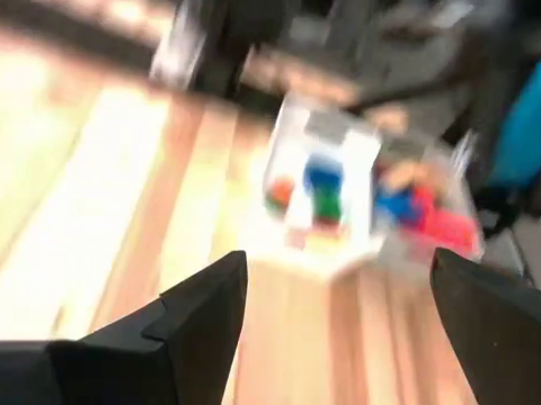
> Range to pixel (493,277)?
Around 79 millimeters
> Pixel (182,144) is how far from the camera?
Around 459 millimeters
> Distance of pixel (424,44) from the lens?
Around 224 millimeters
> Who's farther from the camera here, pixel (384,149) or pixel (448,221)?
Pixel (384,149)
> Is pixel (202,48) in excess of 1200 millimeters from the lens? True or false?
False
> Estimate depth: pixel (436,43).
Around 215 millimeters
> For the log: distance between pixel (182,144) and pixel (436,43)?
Around 322 millimeters
